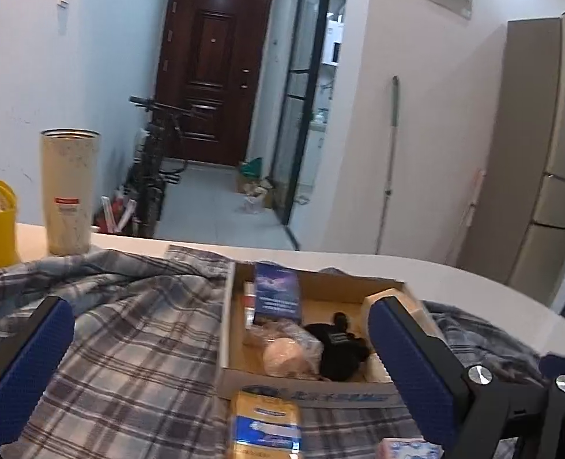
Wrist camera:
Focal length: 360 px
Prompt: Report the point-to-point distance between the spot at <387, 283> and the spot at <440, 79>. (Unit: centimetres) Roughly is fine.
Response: 155 cm.

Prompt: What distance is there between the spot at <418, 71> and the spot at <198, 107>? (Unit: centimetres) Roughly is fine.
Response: 295 cm.

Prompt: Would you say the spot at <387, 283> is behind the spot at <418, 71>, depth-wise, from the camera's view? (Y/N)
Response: N.

